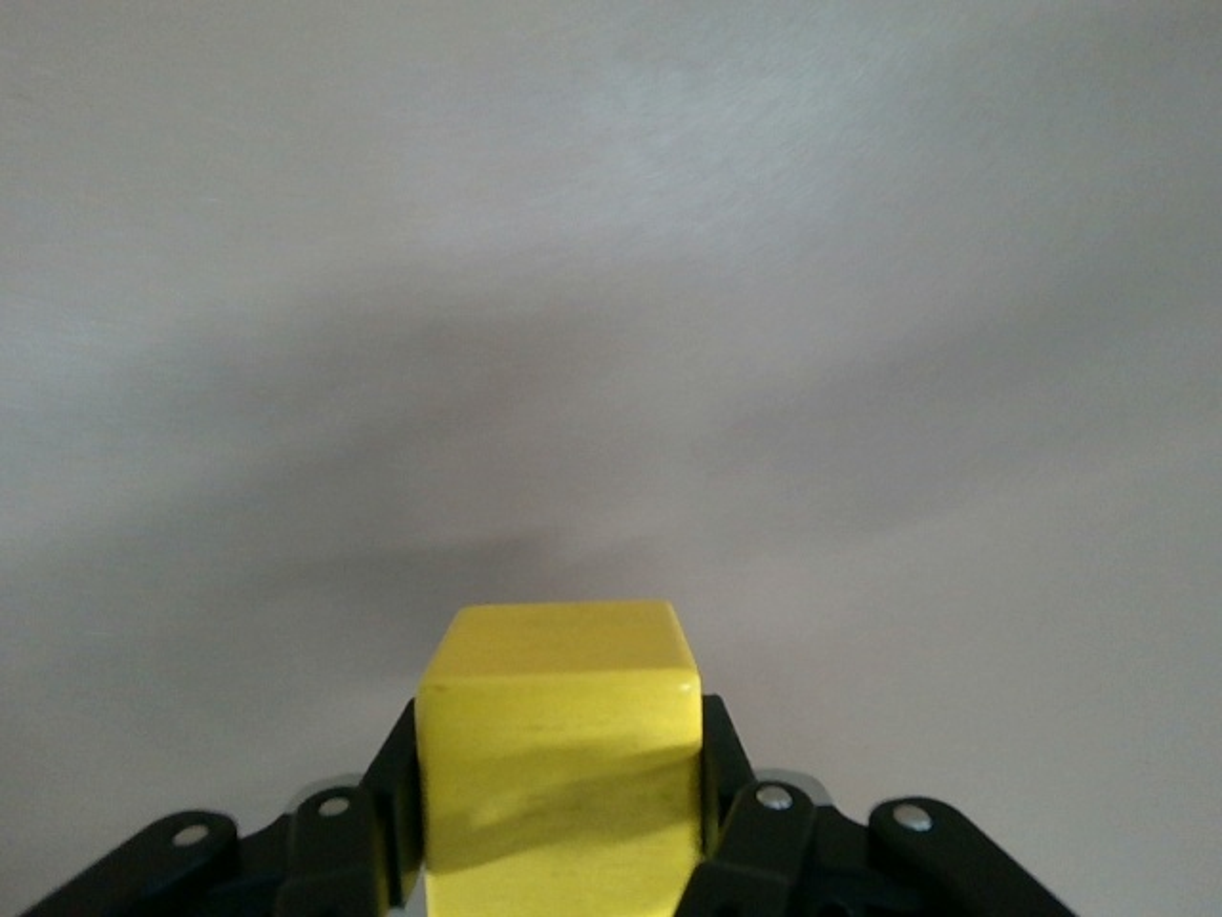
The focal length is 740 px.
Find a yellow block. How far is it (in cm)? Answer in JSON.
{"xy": [558, 711], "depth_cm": 12.7}
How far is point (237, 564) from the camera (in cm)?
26.7
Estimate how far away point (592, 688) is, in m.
0.13
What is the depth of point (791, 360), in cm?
26.1
